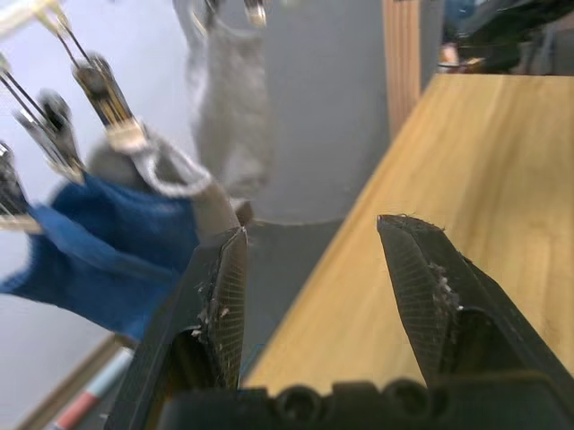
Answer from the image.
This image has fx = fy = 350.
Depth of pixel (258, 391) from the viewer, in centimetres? Estimated at 6 cm.
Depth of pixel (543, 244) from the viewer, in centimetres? Estimated at 30 cm.
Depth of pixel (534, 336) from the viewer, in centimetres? Estimated at 6 cm.
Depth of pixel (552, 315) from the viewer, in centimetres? Estimated at 26 cm.
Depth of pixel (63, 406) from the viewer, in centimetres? Estimated at 94 cm.
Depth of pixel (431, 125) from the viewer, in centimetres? Estimated at 47 cm.
